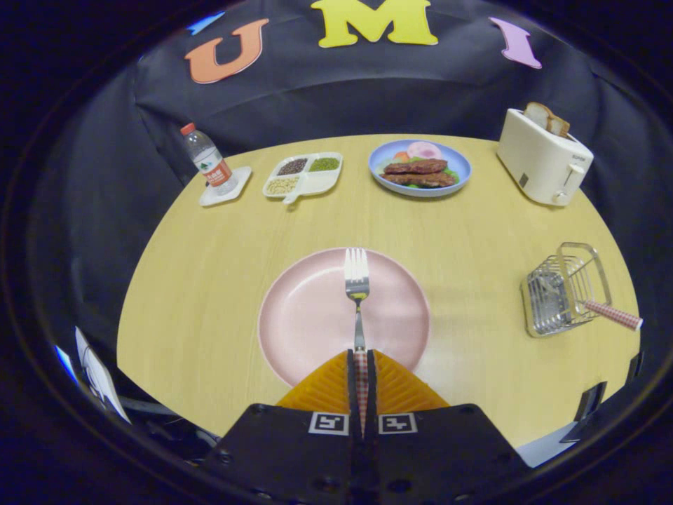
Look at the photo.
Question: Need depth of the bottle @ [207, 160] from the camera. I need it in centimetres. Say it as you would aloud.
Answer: Thirty-eight centimetres.

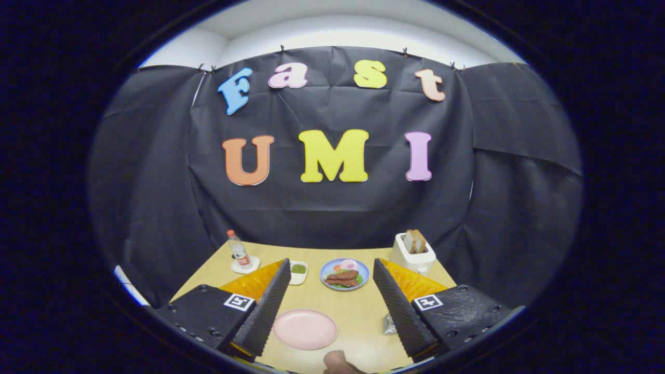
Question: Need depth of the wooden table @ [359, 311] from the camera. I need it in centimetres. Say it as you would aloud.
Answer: Forty-one centimetres.

